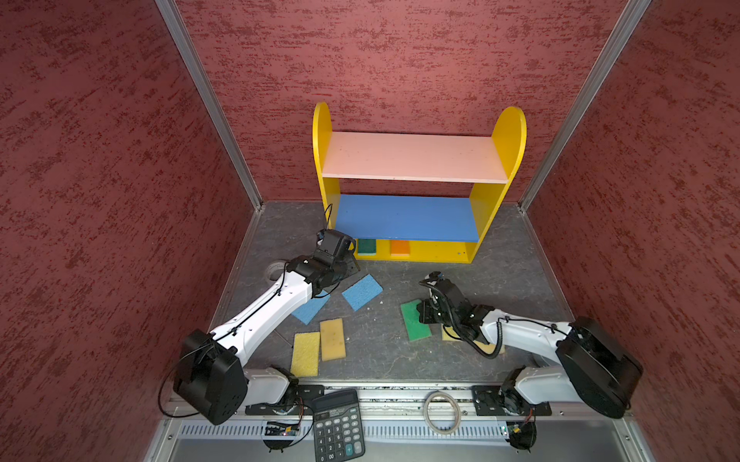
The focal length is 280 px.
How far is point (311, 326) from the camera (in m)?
0.884
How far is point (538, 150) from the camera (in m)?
1.072
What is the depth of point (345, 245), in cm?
64.9
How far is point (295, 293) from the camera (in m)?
0.522
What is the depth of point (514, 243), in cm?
110.9
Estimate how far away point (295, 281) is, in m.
0.543
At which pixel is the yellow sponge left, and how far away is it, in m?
(305, 363), 0.803 m
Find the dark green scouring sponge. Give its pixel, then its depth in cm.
(367, 247), 105.6 cm
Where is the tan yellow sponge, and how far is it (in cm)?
(332, 332), 85.8 cm
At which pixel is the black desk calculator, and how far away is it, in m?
(337, 416), 0.705 m
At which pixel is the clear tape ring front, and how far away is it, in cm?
(433, 428), 69.9 cm
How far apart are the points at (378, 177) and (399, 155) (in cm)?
10.7
